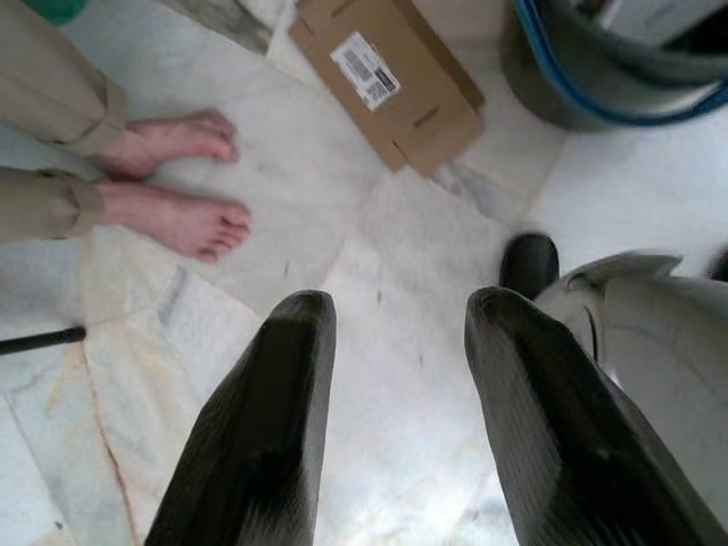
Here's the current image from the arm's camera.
Could you work out the distance between point (x=176, y=228) and the white shipping label @ (x=364, y=61)? Tell me briefly.
Answer: Approximately 34.3 cm.
